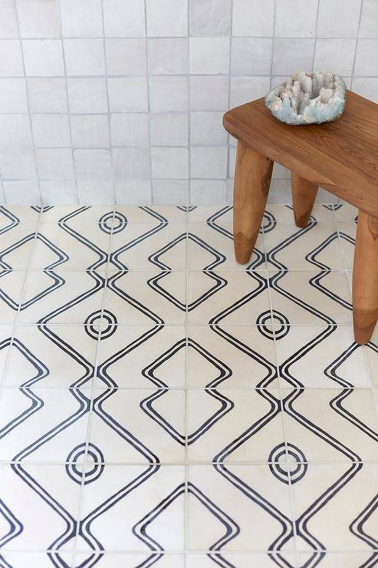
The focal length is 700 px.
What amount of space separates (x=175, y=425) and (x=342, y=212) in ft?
3.02

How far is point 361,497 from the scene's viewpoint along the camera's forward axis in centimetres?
139

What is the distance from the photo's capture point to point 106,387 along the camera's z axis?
1595 mm

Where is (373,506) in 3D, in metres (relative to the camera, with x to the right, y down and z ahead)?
(0.36, 0.44, 1.38)

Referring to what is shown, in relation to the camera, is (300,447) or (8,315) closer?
(300,447)

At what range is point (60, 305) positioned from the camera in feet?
5.91

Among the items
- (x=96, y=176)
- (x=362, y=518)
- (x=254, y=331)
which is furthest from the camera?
(x=96, y=176)

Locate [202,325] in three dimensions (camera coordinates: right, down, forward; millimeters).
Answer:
(35, 105, 1744)

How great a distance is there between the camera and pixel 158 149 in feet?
6.59

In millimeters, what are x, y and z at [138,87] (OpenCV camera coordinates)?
(-138, -533, 1895)

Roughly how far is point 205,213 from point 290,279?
0.38 metres

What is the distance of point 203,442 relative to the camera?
1.49 metres

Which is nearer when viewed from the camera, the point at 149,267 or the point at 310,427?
the point at 310,427

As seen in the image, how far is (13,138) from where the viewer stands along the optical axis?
1994 millimetres

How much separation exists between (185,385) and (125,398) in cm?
14

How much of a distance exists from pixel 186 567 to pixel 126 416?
0.36m

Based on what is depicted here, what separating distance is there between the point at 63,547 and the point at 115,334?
0.55m

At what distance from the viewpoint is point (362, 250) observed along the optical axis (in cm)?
153

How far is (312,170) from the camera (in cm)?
151

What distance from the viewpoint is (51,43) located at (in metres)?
1.82

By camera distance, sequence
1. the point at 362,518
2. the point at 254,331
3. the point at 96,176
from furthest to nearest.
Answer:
1. the point at 96,176
2. the point at 254,331
3. the point at 362,518

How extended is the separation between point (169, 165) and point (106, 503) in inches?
40.5

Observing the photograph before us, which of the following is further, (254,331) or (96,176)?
(96,176)
